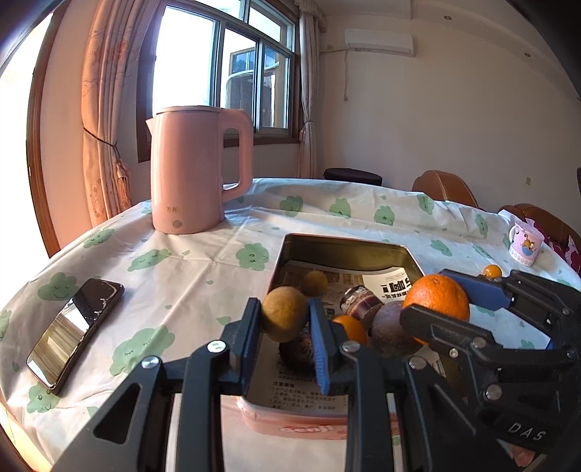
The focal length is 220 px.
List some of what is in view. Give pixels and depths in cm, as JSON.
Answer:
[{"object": "brown-green fruit", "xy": [284, 314], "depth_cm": 10.4}, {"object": "tin", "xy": [349, 249], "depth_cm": 25.6}]

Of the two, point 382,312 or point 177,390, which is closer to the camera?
point 177,390

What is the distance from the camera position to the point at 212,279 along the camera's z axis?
0.244 metres

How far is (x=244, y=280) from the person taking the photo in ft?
0.813

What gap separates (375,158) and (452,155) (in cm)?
95.5

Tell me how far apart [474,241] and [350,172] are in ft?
6.230

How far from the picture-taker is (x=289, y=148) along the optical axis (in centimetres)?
208.6

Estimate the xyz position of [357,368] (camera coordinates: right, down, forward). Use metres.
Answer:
(0.025, 0.041, 0.066)

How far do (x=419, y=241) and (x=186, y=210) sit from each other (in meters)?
0.413

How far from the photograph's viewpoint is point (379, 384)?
0.056 m

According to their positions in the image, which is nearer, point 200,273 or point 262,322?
point 262,322

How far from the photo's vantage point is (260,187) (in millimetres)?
445

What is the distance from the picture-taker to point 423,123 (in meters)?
1.795

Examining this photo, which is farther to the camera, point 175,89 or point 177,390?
point 175,89

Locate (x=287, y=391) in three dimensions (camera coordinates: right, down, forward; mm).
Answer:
(2, 100, 133)

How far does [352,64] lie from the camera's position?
5.937 feet

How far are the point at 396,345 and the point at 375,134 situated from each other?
8.429 ft

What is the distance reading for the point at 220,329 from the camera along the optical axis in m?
0.182
